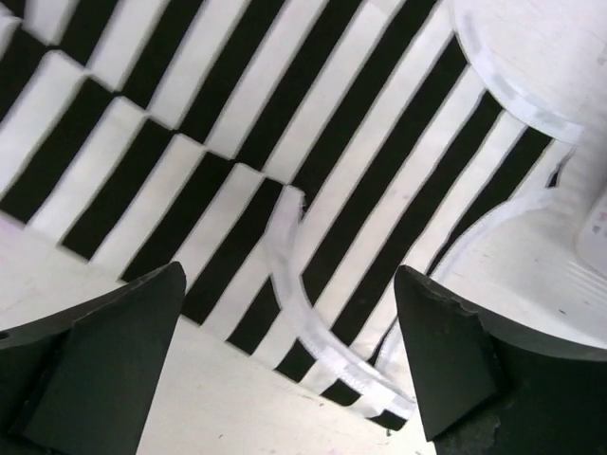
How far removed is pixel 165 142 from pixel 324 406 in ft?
0.714

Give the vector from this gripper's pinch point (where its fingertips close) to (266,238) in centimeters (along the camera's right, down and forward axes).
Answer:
(-1.8, -1.3, 9.8)

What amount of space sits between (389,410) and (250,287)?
0.147 meters

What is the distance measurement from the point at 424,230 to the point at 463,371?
0.589ft

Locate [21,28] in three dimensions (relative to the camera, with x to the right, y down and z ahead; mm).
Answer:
(-158, -114, 206)

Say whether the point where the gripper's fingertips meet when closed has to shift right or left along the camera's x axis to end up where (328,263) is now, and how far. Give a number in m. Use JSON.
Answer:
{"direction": "right", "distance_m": 0.023}

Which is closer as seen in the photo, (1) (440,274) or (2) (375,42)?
(2) (375,42)

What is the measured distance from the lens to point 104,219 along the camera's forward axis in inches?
9.13

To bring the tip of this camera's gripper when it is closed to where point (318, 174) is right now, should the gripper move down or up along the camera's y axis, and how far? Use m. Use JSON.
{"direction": "up", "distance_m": 0.055}

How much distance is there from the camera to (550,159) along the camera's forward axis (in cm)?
26.0

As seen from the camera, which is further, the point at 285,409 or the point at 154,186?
the point at 285,409

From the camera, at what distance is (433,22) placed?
0.232 metres

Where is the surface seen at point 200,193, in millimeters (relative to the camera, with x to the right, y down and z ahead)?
(-66, -25, 236)

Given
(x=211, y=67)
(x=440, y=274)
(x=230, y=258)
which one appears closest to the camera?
(x=211, y=67)

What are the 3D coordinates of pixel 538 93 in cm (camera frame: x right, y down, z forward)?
(15.9, -9.5, 24.9)

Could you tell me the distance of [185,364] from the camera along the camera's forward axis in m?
0.258

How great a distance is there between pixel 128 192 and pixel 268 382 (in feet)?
0.533

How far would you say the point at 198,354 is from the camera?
0.258m

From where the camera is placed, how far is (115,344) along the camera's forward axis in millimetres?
98

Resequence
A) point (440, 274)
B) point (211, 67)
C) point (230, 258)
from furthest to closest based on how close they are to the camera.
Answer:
1. point (440, 274)
2. point (230, 258)
3. point (211, 67)

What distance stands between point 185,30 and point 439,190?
0.622 feet

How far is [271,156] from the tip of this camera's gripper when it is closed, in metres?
0.110

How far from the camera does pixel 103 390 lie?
9.3 centimetres

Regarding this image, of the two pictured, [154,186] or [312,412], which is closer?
[154,186]

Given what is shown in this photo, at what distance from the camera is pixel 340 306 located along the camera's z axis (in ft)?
0.863

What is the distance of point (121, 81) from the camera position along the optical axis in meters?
0.217

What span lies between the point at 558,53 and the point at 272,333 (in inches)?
10.66
